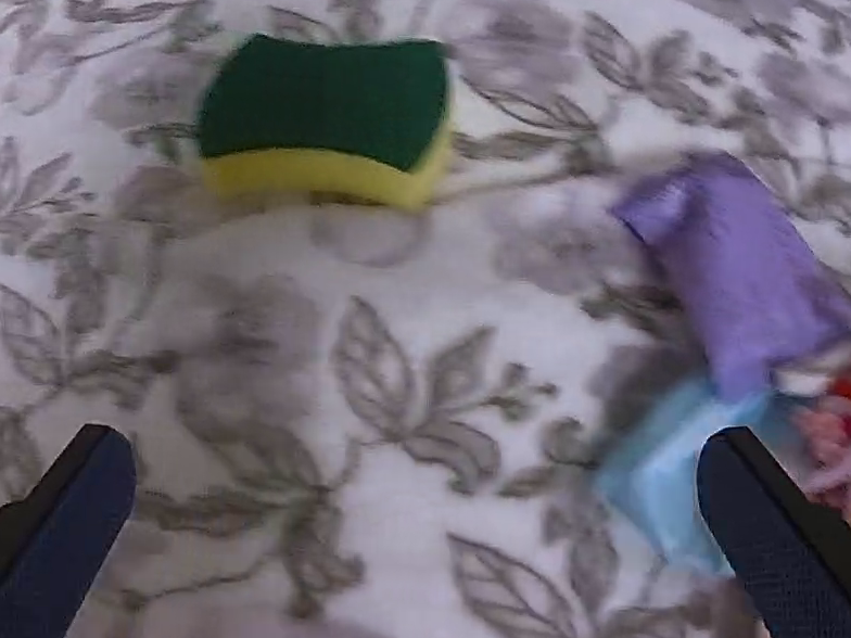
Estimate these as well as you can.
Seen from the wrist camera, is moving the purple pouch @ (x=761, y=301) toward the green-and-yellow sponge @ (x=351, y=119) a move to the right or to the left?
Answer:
left
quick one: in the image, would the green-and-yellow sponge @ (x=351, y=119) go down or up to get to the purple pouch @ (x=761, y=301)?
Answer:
down
